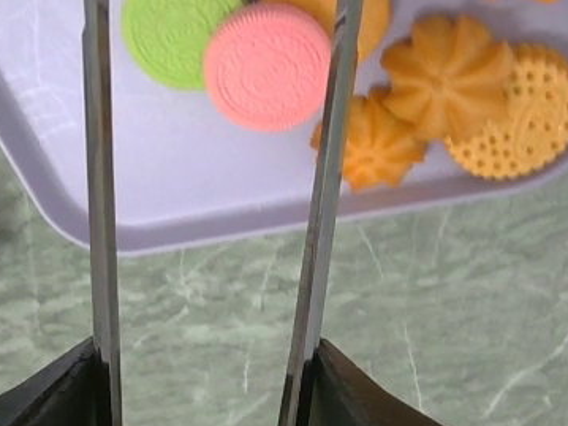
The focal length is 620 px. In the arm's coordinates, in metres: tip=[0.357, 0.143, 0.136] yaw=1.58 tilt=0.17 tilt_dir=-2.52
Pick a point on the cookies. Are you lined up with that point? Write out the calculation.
Cookies: at (454, 73)
Spot straight below the gripper: (245, 135)
Gap right in the picture ≈ 0.067 m
Gap up in the picture ≈ 0.027 m
Picture right, in the arm's axes = (cos(yaw), sin(yaw)) = (cos(1.58), sin(1.58)) = (-0.009, 1.000)
Picture up, in the arm's axes = (-sin(yaw), cos(yaw)) = (-1.000, -0.009)
Move = gap right * picture right + gap up * picture up = 0.067 * (-0.009, 1.000) + 0.027 * (-1.000, -0.009) = (-0.028, 0.067) m
New position = tip + move = (0.357, 0.143) + (-0.028, 0.067) = (0.329, 0.210) m
Distance to move = sqrt((-0.028)^2 + 0.067^2) = 0.073 m
Lined up (within 0.02 m)? 0.073 >= 0.02, so no
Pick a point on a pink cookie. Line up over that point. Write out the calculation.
Pink cookie: at (265, 64)
Spot straight below the gripper: (245, 135)
Gap right in the picture ≈ 0.006 m
Gap up in the picture ≈ 0.028 m
Picture right, in the arm's axes = (cos(yaw), sin(yaw)) = (cos(1.58), sin(1.58)) = (-0.009, 1.000)
Picture up, in the arm's axes = (-sin(yaw), cos(yaw)) = (-1.000, -0.009)
Move = gap right * picture right + gap up * picture up = 0.006 * (-0.009, 1.000) + 0.028 * (-1.000, -0.009) = (-0.028, 0.006) m
New position = tip + move = (0.357, 0.143) + (-0.028, 0.006) = (0.329, 0.149) m
Distance to move = sqrt((-0.028)^2 + 0.006^2) = 0.029 m
Lined up already (within 0.02 m)? 0.029 >= 0.02, so no
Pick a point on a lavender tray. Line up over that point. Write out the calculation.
Lavender tray: at (29, 135)
Spot straight below the gripper: (245, 135)
Gap right in the picture ≈ -0.088 m
Gap up in the picture ≈ -0.011 m
Picture right, in the arm's axes = (cos(yaw), sin(yaw)) = (cos(1.58), sin(1.58)) = (-0.009, 1.000)
Picture up, in the arm's axes = (-sin(yaw), cos(yaw)) = (-1.000, -0.009)
Move = gap right * picture right + gap up * picture up = -0.088 * (-0.009, 1.000) + (-0.011) * (-1.000, -0.009) = (0.012, -0.088) m
New position = tip + move = (0.357, 0.143) + (0.012, -0.088) = (0.369, 0.055) m
Distance to move = sqrt(0.012^2 + (-0.088)^2) = 0.089 m
Lined up already (within 0.02 m)? 0.089 >= 0.02, so no
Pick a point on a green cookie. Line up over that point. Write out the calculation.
Green cookie: at (181, 22)
Spot straight below the gripper: (245, 135)
Gap right in the picture ≈ -0.023 m
Gap up in the picture ≈ 0.038 m
Picture right, in the arm's axes = (cos(yaw), sin(yaw)) = (cos(1.58), sin(1.58)) = (-0.009, 1.000)
Picture up, in the arm's axes = (-sin(yaw), cos(yaw)) = (-1.000, -0.009)
Move = gap right * picture right + gap up * picture up = -0.023 * (-0.009, 1.000) + 0.038 * (-1.000, -0.009) = (-0.038, -0.023) m
New position = tip + move = (0.357, 0.143) + (-0.038, -0.023) = (0.319, 0.120) m
Distance to move = sqrt((-0.038)^2 + (-0.023)^2) = 0.044 m
Lined up already (within 0.02 m)? 0.044 >= 0.02, so no
